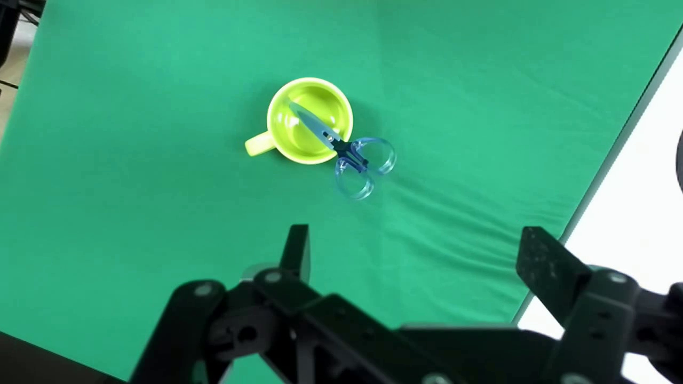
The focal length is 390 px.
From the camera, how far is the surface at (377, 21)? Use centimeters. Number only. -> 46.9
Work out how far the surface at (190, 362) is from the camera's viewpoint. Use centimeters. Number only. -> 8.2
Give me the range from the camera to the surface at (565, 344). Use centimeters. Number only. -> 8.0
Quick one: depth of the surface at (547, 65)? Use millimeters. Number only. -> 485
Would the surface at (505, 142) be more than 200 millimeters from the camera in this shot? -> Yes.
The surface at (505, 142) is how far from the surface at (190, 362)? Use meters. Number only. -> 0.491
